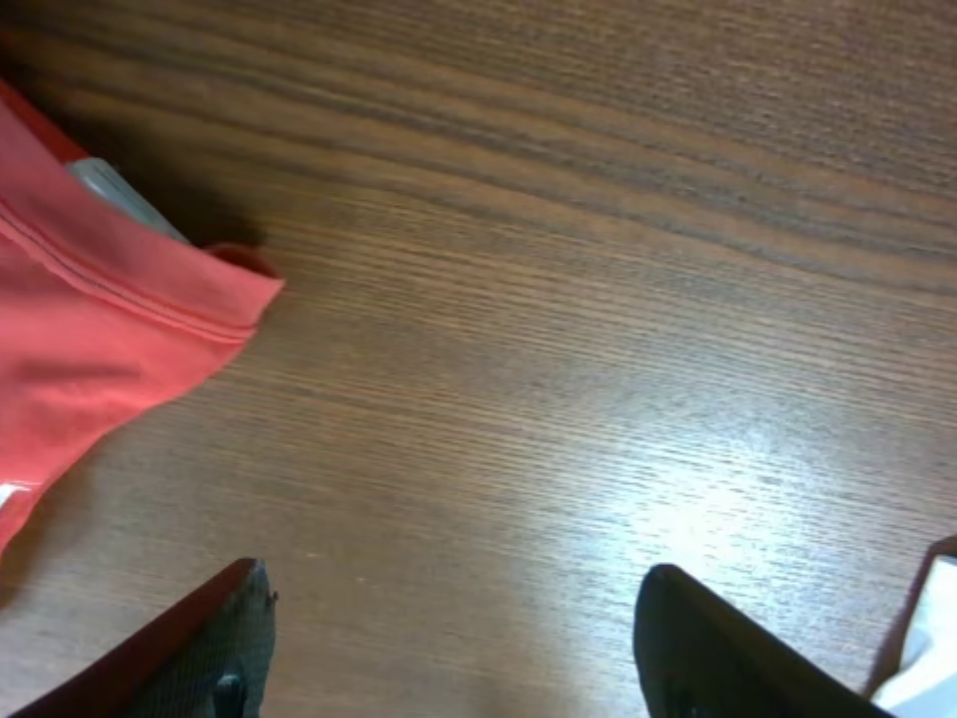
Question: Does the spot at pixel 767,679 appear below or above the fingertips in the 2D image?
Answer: below

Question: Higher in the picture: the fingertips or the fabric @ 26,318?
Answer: the fabric @ 26,318

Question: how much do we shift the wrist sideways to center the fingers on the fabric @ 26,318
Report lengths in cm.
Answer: left by 10.9

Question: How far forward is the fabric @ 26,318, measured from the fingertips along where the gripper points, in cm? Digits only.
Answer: 8.0

